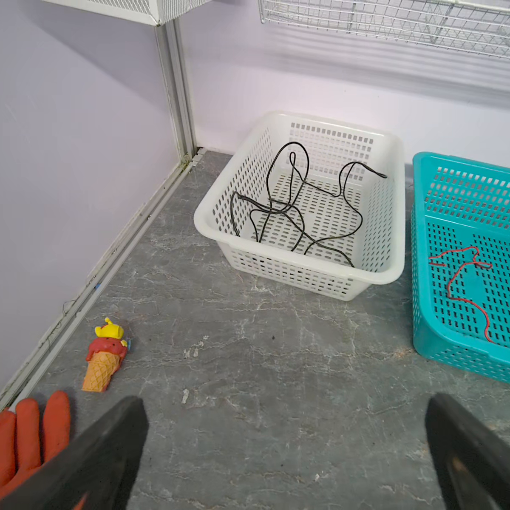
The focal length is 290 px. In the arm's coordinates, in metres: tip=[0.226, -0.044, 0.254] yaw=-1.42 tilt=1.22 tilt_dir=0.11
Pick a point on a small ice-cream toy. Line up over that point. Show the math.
Small ice-cream toy: pixel (109, 347)
Spot straight below the gripper: (254, 497)
Offset right in the picture ≈ -0.168 m
Offset up in the picture ≈ 0.122 m
Picture right, in the arm's axes = (cos(yaw), sin(yaw)) = (cos(-1.42), sin(-1.42)) = (0.150, -0.989)
Picture up, in the arm's axes = (-sin(yaw), cos(yaw)) = (0.989, 0.150)
Move = offset right × picture right + offset up × picture up = -0.168 × (0.150, -0.989) + 0.122 × (0.989, 0.150) = (0.095, 0.184) m
New position = tip + move = (0.226, -0.044) + (0.095, 0.184) = (0.321, 0.140) m
Length of the move = √(0.095² + 0.184²) = 0.207 m
Lined up already (within 0.02 m)? 0.207 ≥ 0.02, so no
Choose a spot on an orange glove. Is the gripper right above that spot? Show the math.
Orange glove: pixel (7, 480)
Spot straight below the gripper: (254, 497)
Offset right in the picture ≈ -0.218 m
Offset up in the picture ≈ 0.012 m
Picture right, in the arm's axes = (cos(yaw), sin(yaw)) = (cos(-1.42), sin(-1.42)) = (0.150, -0.989)
Picture up, in the arm's axes = (-sin(yaw), cos(yaw)) = (0.989, 0.150)
Move = offset right × picture right + offset up × picture up = -0.218 × (0.150, -0.989) + 0.012 × (0.989, 0.150) = (-0.021, 0.217) m
New position = tip + move = (0.226, -0.044) + (-0.021, 0.217) = (0.205, 0.173) m
Length of the move = √((-0.021)² + 0.217²) = 0.218 m
Lined up (within 0.02 m)? 0.218 ≥ 0.02, so no
